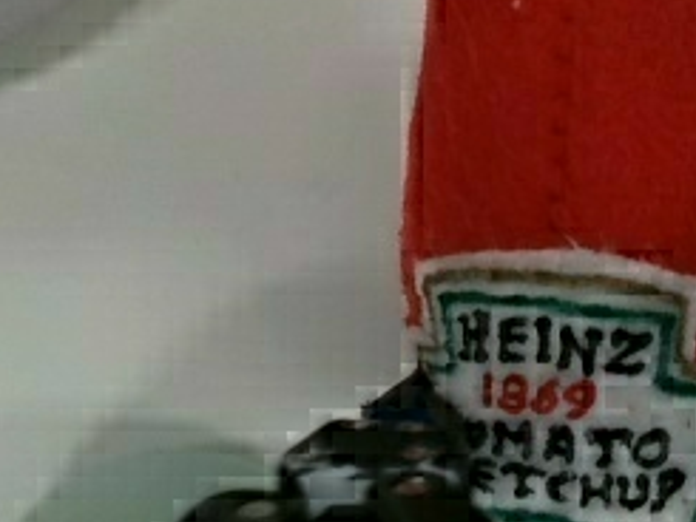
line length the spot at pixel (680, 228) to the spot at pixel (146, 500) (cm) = 17.4
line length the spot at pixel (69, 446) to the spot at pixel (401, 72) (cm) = 14.1
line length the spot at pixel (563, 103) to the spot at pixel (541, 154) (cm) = 0.8
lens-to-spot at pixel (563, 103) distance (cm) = 12.6
